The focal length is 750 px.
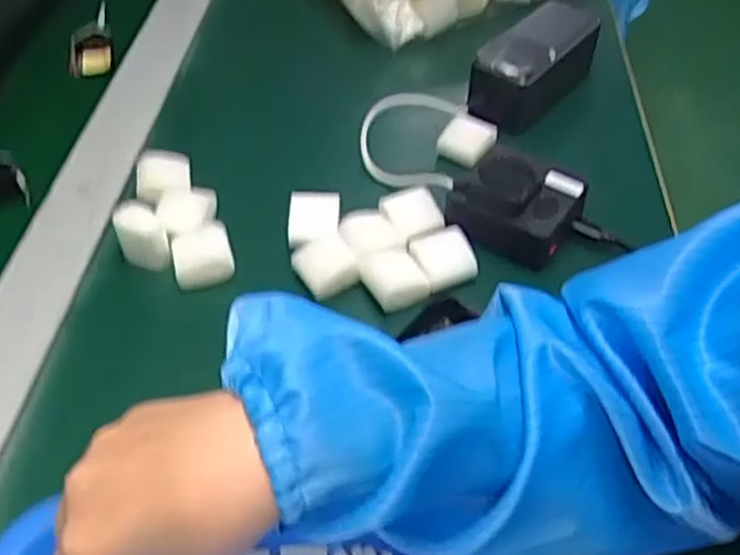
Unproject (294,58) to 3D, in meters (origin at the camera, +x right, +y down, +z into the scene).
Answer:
(-0.074, -0.215, 0.739)

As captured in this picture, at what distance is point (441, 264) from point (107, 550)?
0.272m

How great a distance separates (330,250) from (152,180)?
14.6 centimetres

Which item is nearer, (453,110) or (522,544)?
(522,544)

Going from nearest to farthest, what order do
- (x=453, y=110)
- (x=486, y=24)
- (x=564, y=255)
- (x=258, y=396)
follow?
(x=258, y=396) < (x=564, y=255) < (x=453, y=110) < (x=486, y=24)

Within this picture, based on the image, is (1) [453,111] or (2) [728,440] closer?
(2) [728,440]

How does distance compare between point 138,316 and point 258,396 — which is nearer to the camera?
point 258,396

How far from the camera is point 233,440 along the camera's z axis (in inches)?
10.59

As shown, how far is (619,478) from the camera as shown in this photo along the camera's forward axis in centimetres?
32.8

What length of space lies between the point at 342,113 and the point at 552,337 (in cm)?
46.5

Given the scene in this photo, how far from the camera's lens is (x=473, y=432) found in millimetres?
277

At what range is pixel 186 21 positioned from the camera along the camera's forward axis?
776mm

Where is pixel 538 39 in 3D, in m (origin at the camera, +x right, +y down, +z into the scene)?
(0.140, -0.197, 0.619)

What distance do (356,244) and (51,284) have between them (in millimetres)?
232

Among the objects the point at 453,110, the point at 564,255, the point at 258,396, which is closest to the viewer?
the point at 258,396

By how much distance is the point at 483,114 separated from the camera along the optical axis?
0.583 meters

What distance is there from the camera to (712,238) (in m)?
0.314

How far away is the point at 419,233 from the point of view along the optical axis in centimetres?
50.2

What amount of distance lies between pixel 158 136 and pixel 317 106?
6.71 inches

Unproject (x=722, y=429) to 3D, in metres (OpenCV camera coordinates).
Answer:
(0.145, 0.063, 0.306)

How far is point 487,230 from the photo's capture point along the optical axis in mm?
497

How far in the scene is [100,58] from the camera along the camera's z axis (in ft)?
2.269

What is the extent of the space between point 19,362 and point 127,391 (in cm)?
6.8
